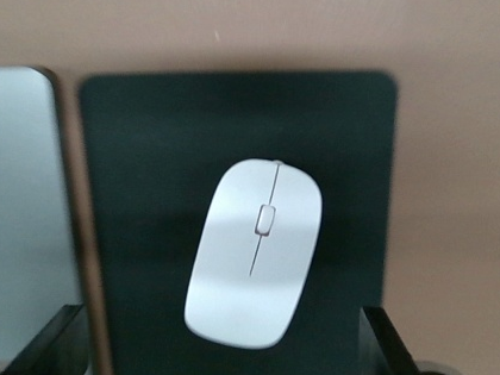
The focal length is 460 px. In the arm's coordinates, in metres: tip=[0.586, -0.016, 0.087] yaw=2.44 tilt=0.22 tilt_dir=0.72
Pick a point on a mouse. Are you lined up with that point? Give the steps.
Mouse: pixel (252, 251)
Going straight down, the gripper lands at: (239, 213)
Gap right in the image ≈ 0.007 m
Gap up in the image ≈ -0.022 m
Image right, in the arm's axes = (cos(yaw), sin(yaw)) = (cos(2.44), sin(2.44)) = (-0.764, 0.645)
Image up, in the arm's axes = (-sin(yaw), cos(yaw)) = (-0.645, -0.764)
Move = gap right × image right + gap up × image up = 0.007 × (-0.764, 0.645) + (-0.022) × (-0.645, -0.764) = (0.009, 0.021) m
New position = tip + move = (0.586, -0.016) + (0.009, 0.021) = (0.595, 0.005) m
Length of the move = √(0.009² + 0.021²) = 0.023 m
Lined up (within 0.02 m)? 0.023 ≥ 0.02, so no
